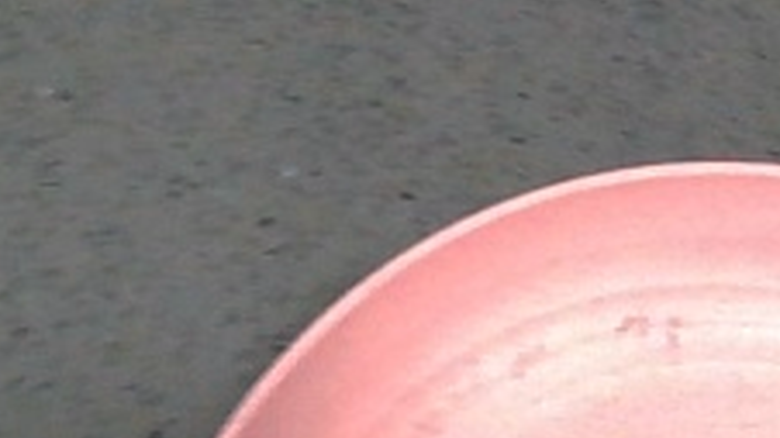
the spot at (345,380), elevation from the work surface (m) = 0.02
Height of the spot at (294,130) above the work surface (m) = 0.00
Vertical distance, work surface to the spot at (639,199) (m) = 0.03
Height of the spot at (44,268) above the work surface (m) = 0.00
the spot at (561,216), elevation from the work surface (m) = 0.03
